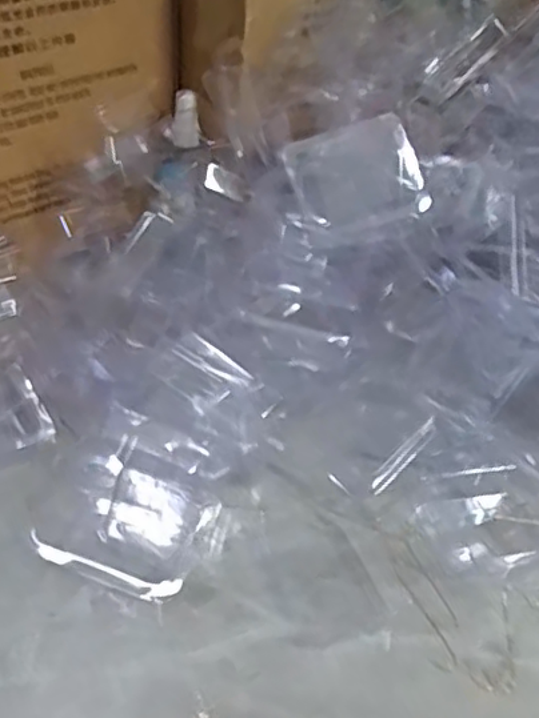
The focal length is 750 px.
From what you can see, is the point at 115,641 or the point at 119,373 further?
the point at 119,373

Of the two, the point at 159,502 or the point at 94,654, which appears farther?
the point at 159,502

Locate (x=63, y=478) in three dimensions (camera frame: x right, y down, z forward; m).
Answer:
(-0.125, 0.073, 0.449)

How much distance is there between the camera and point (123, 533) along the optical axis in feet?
1.40

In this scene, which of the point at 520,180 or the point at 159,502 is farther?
the point at 520,180

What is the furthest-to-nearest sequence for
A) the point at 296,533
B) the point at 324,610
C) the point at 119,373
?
the point at 119,373 > the point at 296,533 > the point at 324,610

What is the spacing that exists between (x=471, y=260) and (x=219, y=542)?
25.8cm

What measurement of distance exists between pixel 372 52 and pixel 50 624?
0.48m

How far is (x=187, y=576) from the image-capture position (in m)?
0.41

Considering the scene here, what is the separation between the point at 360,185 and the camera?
54.9 centimetres

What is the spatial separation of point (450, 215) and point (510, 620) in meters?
0.27

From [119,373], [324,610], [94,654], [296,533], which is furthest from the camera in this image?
[119,373]

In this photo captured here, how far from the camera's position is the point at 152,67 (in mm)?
622

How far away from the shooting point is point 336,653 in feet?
1.25

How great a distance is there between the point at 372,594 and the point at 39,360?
266 mm

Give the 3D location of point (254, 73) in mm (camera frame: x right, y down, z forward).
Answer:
(-13, -234, 600)

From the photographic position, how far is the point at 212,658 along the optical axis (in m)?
0.37

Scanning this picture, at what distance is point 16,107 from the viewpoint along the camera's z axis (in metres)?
0.56

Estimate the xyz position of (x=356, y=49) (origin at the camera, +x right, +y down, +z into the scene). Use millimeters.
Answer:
(69, -248, 592)

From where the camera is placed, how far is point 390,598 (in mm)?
408

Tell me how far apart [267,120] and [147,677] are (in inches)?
17.81

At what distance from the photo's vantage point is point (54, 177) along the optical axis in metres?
0.60

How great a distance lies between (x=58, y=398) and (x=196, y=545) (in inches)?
5.87
